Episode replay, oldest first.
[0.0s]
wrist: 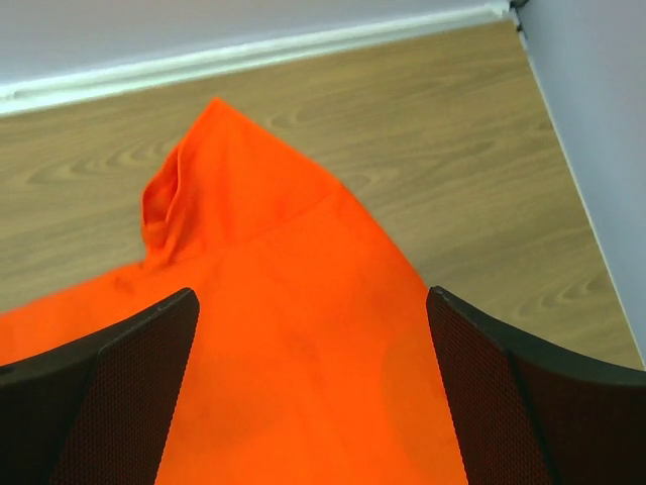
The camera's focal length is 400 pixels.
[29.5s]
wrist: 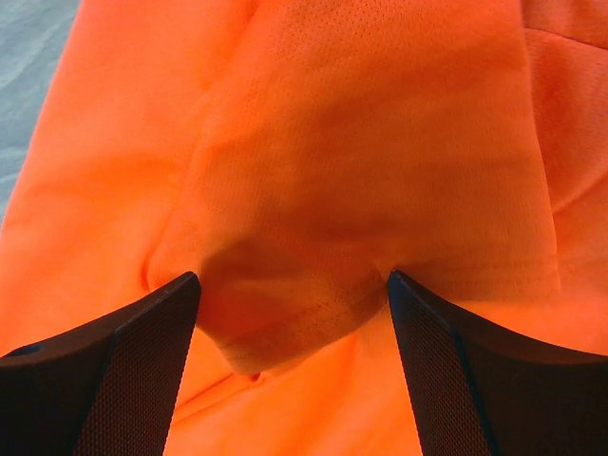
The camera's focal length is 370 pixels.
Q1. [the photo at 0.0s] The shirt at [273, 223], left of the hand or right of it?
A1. Left

